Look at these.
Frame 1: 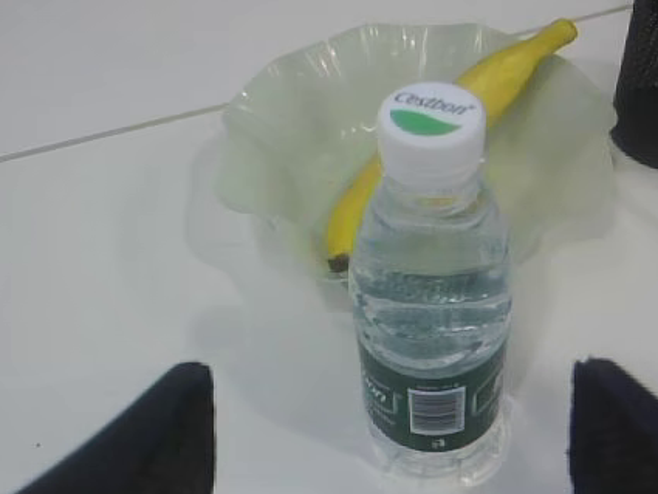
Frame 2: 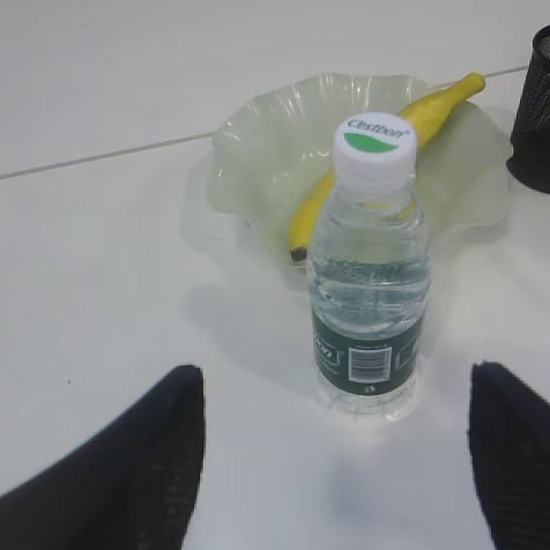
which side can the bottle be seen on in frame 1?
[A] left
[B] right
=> [B]
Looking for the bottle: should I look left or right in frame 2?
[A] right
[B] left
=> [A]
